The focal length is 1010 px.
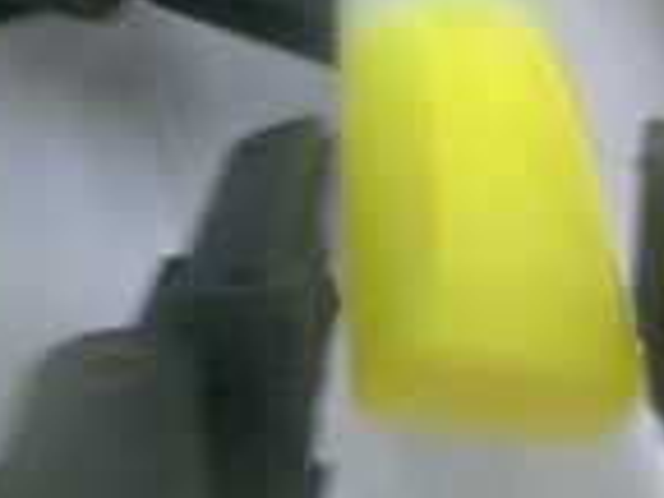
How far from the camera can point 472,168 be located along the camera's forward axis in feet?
0.283

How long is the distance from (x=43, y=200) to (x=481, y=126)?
0.101 metres

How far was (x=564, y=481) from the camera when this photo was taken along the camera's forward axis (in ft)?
0.480

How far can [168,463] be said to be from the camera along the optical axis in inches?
2.52

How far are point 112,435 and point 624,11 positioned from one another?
12.6 centimetres

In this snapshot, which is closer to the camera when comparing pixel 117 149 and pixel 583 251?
pixel 583 251

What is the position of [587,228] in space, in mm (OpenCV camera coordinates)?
(21, -2, 83)

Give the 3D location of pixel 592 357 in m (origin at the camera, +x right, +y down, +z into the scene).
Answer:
(0.021, 0.008, 0.079)

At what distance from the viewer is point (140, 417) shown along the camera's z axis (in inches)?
2.69

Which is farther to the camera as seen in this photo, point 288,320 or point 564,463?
point 564,463

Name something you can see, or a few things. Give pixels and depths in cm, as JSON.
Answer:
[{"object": "yellow cap", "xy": [481, 209], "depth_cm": 8.1}]

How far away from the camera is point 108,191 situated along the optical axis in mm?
176

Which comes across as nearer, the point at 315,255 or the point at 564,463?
the point at 315,255

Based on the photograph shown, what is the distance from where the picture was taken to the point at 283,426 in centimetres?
7.6

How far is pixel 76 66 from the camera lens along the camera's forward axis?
184mm

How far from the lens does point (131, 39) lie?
0.599ft

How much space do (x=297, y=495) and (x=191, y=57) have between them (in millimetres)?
115
